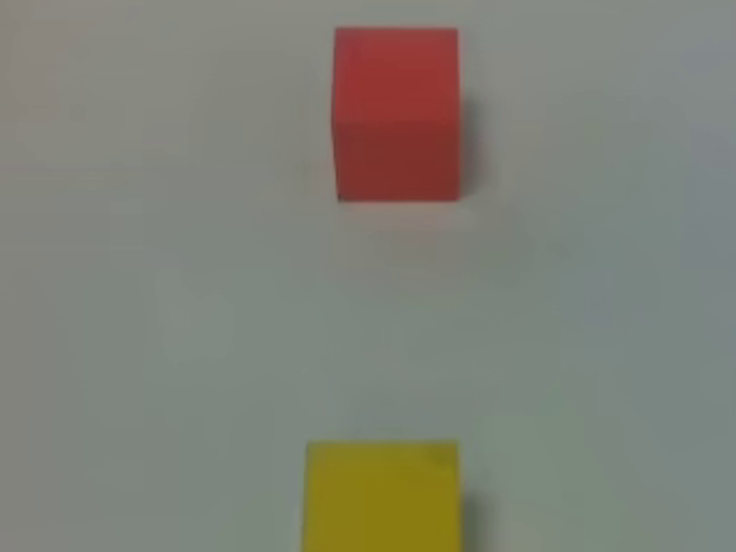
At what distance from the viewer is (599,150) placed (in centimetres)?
48.2

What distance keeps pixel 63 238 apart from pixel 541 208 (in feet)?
0.512

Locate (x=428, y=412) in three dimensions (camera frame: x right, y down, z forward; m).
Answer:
(0.018, 0.041, 0.414)

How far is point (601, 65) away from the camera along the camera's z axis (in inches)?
20.00

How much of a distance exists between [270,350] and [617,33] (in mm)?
187

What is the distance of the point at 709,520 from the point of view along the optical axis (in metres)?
0.389

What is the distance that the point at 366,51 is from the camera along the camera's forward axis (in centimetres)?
45.0

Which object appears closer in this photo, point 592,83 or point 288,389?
point 288,389

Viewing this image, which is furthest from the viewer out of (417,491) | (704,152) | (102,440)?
(704,152)

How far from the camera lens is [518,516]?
39.1cm

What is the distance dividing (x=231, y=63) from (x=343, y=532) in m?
0.220

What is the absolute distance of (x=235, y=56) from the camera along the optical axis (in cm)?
51.5

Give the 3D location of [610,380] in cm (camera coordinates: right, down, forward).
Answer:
(7.4, 3.2, 42.0)

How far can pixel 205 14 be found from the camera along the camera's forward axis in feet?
1.734

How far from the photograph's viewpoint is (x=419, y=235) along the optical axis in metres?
0.459

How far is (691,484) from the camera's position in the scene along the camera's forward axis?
0.396m

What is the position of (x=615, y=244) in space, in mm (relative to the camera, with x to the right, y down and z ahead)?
(80, -10, 455)

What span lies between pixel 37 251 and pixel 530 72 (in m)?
0.183

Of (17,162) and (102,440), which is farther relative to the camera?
(17,162)

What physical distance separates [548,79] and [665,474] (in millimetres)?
167

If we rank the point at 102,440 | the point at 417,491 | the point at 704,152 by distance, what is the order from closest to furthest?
the point at 417,491, the point at 102,440, the point at 704,152

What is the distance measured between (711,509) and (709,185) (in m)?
0.126
